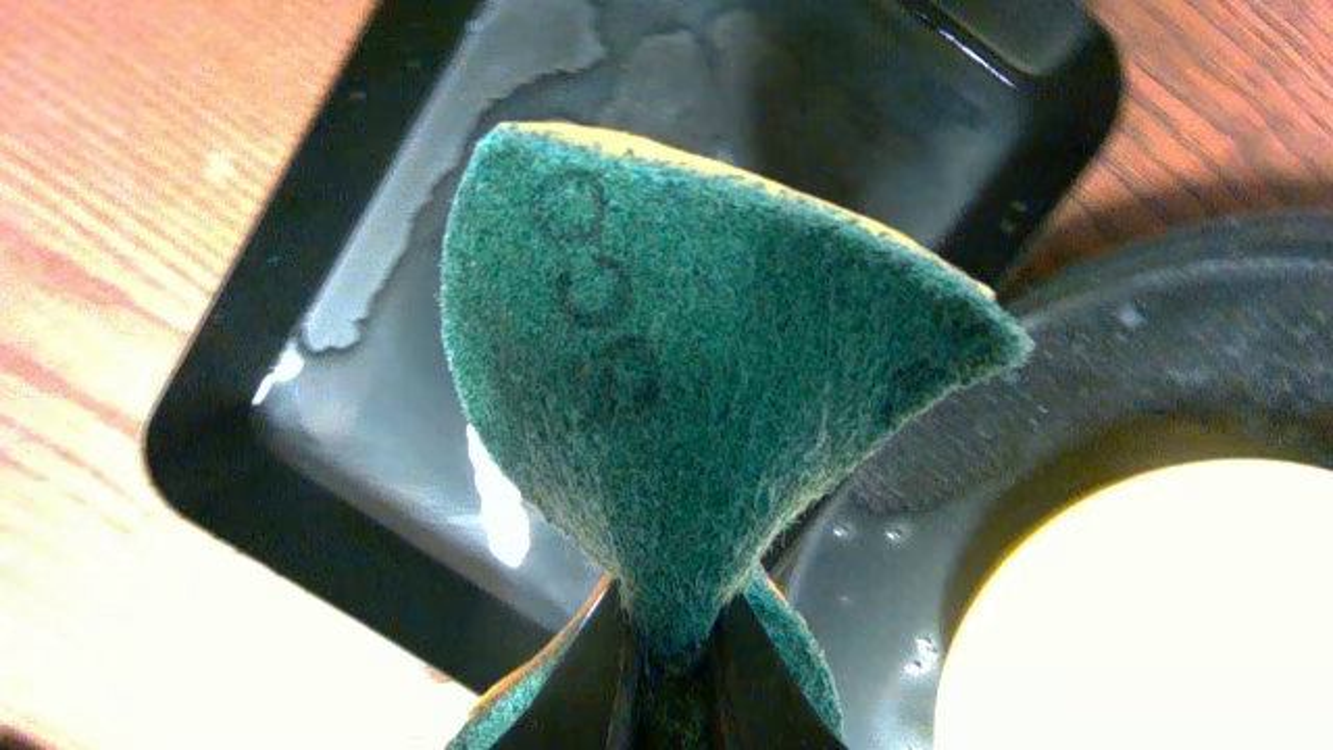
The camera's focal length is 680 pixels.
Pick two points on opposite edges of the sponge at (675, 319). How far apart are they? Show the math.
Physical span ≈ 4.7 cm
Opposite edges: (508, 476), (808, 196)
Apparent span = √((808 − 508)² + (476 − 196)²) = 410 px
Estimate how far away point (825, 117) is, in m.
0.222
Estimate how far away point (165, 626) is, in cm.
26.1
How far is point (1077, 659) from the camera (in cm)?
25.6
